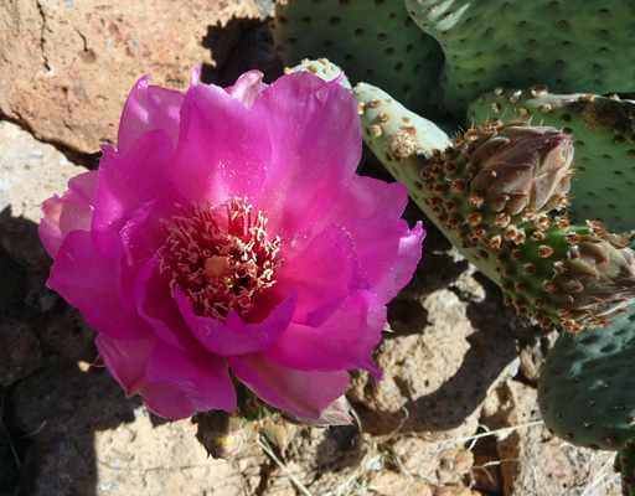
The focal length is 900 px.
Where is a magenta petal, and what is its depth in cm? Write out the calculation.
Pixel: (306, 148)
Opposite edges: (299, 231), (313, 76)
Apparent span = √((313 - 299)² + (231 - 76)²) = 156 px
Physical span ≈ 3.0 cm
Distance = focal length · physical span / apparent span = 900 · 3.0 / 156 = 17.3 cm
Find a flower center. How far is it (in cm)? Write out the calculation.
Pixel: (220, 257)
Opposite edges: (182, 208), (254, 295)
Apparent span = √((254 - 182)² + (295 - 208)²) = 113 px
Physical span ≈ 2.2 cm
Distance = focal length · physical span / apparent span = 900 · 2.2 / 113 = 17.5 cm
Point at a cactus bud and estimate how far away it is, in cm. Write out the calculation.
Pixel: (520, 166)
Opposite edges: (464, 153), (569, 175)
Apparent span = √((569 - 464)² + (175 - 153)²) = 107 px
Physical span ≈ 2.3 cm
Distance = focal length · physical span / apparent span = 900 · 2.3 / 107 = 19.3 cm
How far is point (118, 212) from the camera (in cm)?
15.9
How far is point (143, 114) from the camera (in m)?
0.169
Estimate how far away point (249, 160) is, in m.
0.174
